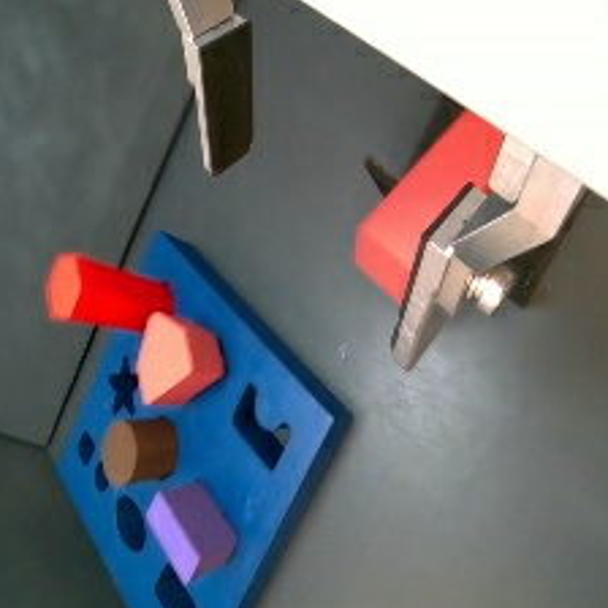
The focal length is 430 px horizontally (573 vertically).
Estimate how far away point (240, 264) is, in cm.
42.9
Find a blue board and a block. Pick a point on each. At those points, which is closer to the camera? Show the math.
Blue board: pixel (261, 438), depth ~ 37.5 cm
Block: pixel (188, 525), depth ~ 31.8 cm
Comparison: 31.8 < 37.5
Closer to the camera: block
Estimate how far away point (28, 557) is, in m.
0.448
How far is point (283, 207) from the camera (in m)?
0.411
